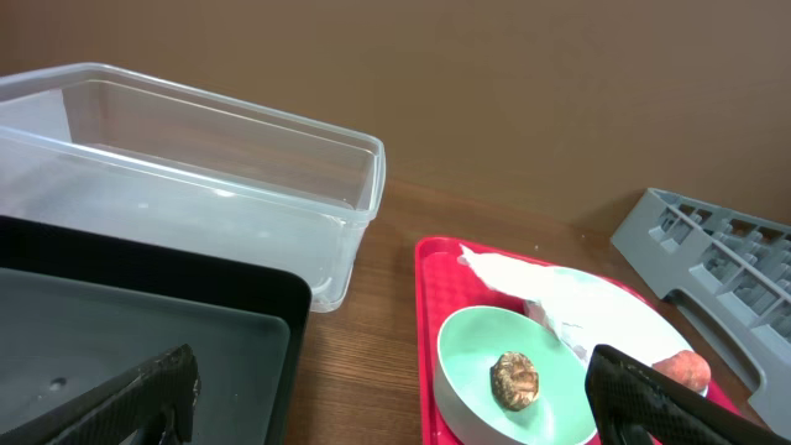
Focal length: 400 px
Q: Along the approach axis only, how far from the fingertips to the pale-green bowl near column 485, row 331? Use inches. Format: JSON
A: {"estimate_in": 7.4}
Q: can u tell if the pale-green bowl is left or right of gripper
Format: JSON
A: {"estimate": "right"}
